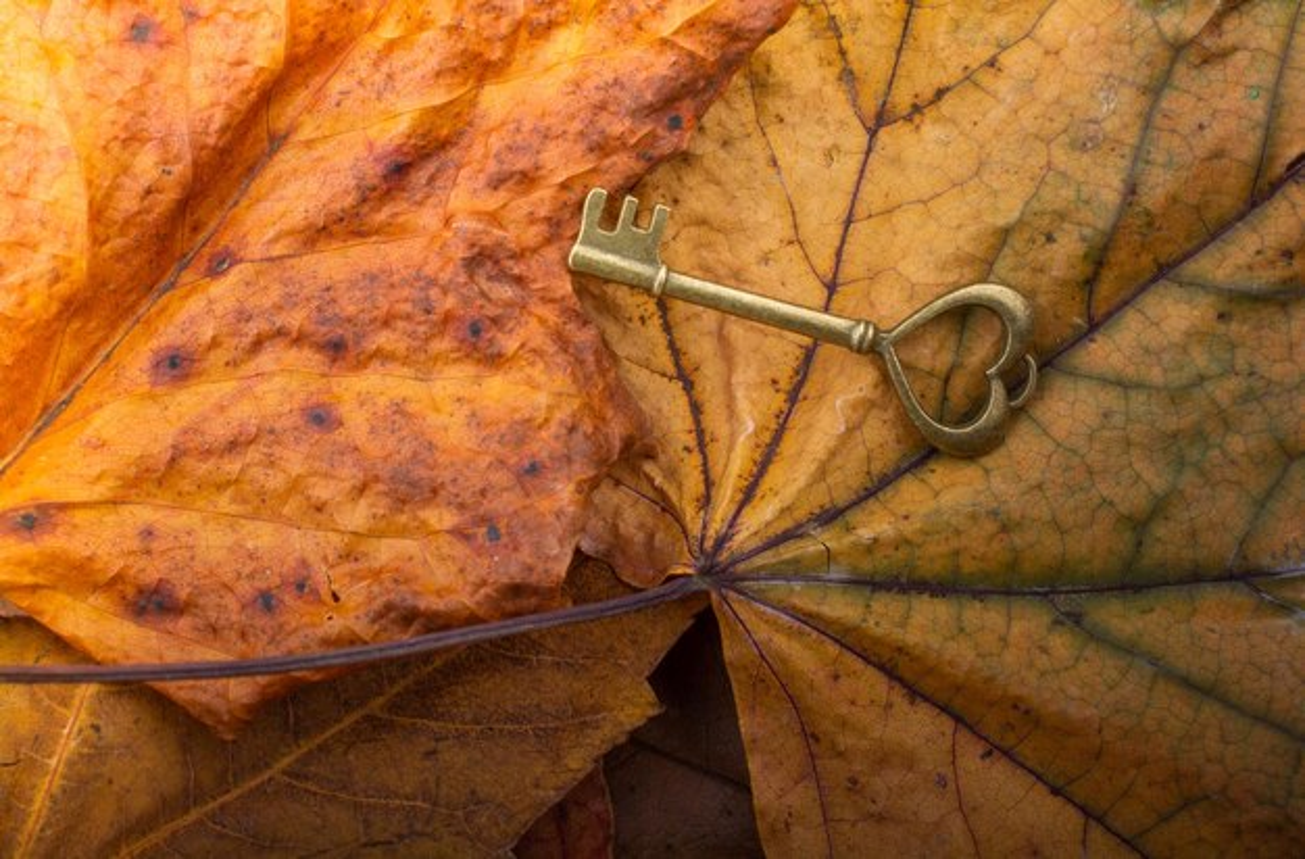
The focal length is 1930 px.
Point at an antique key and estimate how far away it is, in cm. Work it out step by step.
Position in the image: (855, 334)
Edges: (580, 234), (1030, 393)
Span in pixels = sqrt((1030 - 580)^2 + (393 - 234)^2) = 477 px
True span: about 6.1 cm
Depth = focal length * true span / span in pixels = 1930 * 6.1 / 477 = 24.7 cm
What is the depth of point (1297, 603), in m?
0.24
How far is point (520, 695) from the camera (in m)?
0.26
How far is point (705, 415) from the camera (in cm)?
25.5
